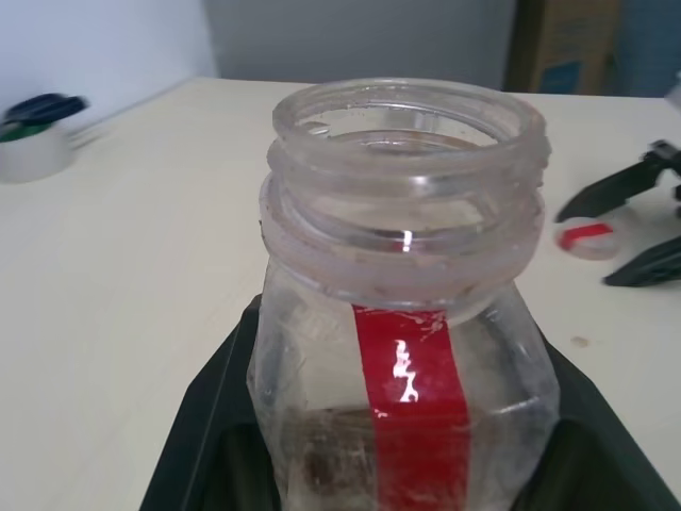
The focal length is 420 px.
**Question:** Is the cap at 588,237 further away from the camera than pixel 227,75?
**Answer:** nope

